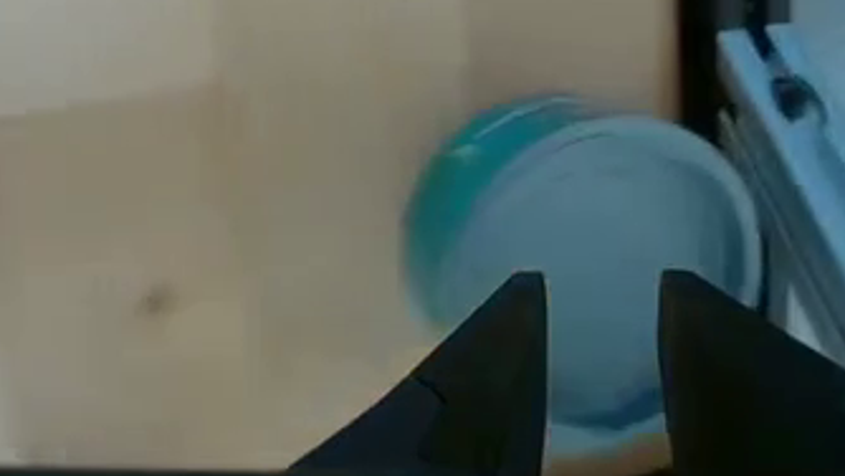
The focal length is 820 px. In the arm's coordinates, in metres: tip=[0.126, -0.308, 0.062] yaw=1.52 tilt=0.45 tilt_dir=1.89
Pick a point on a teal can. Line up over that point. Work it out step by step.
Teal can: at (575, 191)
Going straight down, the gripper lands at: (483, 231)
Gap right in the picture ≈ 0.017 m
Gap up in the picture ≈ 0.006 m
Picture right, in the arm's axes = (cos(yaw), sin(yaw)) = (cos(1.52), sin(1.52)) = (0.051, 0.999)
Picture up, in the arm's axes = (-sin(yaw), cos(yaw)) = (-0.999, 0.051)
Move = gap right · picture right + gap up · picture up = 0.017 · (0.051, 0.999) + 0.006 · (-0.999, 0.051) = (-0.005, 0.017) m
New position = tip + move = (0.126, -0.308) + (-0.005, 0.017) = (0.121, -0.291) m
Length of the move = √((-0.005)² + 0.017²) = 0.018 m
Lined up before the move (within 0.02 m)? 0.018 < 0.02, so yes
